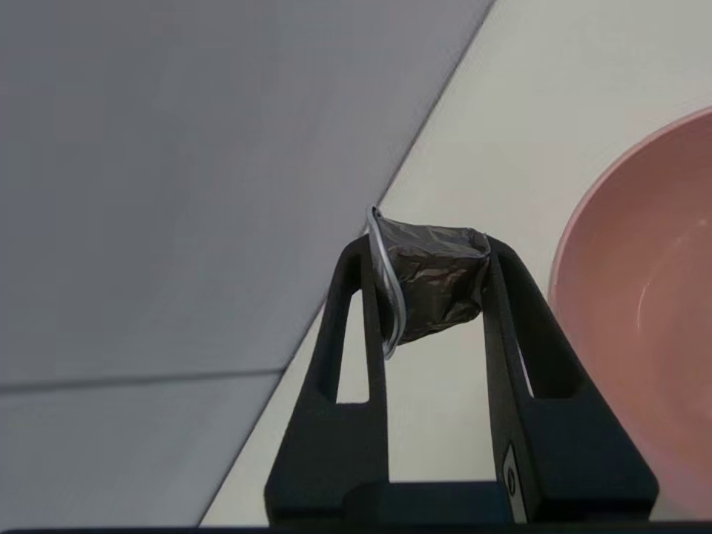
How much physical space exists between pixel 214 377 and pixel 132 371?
5.4 centimetres

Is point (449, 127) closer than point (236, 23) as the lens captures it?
No

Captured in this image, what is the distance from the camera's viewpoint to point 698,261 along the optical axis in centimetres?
20.0

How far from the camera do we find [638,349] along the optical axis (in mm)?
202

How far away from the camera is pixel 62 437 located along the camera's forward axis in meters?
0.225

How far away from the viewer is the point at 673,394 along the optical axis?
7.63 inches

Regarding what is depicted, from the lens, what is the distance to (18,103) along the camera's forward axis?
0.153 m

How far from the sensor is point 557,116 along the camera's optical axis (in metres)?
0.264

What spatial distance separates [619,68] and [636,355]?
0.515 feet

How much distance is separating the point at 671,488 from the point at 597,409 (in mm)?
123

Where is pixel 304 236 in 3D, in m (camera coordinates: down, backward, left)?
(-0.017, -0.276, 0.029)

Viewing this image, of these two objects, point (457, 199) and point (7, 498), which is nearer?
point (7, 498)

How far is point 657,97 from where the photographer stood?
238mm

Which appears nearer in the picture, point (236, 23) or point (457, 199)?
point (236, 23)

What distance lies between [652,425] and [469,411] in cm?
10.3

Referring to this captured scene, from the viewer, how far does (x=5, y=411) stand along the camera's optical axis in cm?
19.9

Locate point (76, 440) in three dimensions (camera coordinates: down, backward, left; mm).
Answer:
(81, -231, 129)
